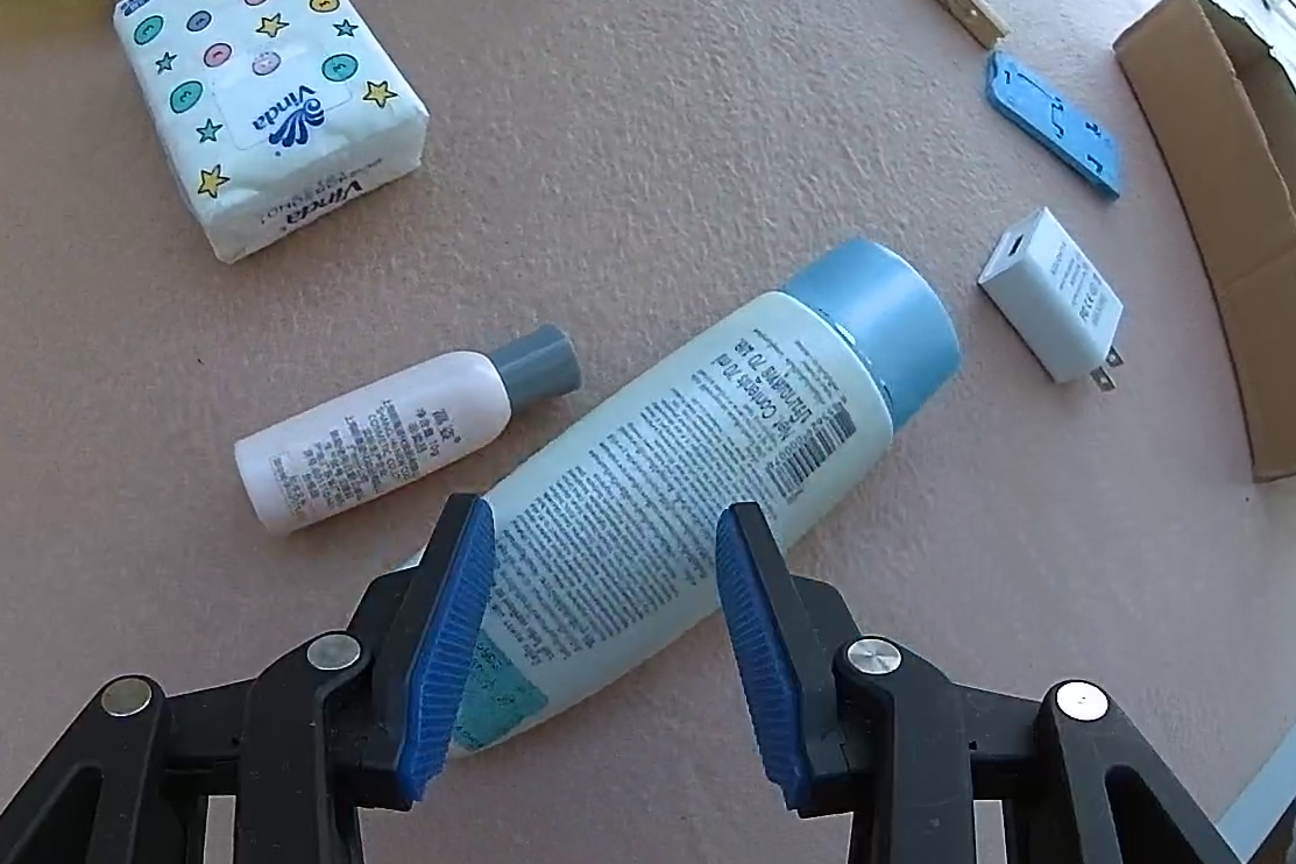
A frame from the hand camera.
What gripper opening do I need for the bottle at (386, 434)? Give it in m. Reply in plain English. 0.020 m
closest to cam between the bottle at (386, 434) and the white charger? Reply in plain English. The bottle is nearer the lens.
